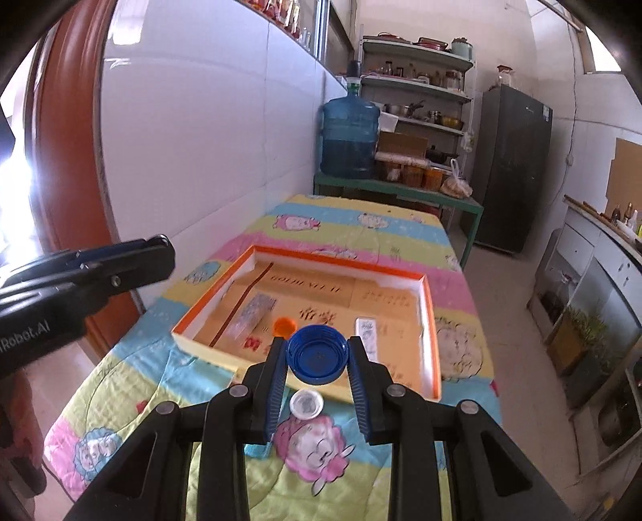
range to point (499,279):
144 cm
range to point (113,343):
26 cm
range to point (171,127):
28 cm
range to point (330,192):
125 cm
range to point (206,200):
42 cm
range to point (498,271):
152 cm
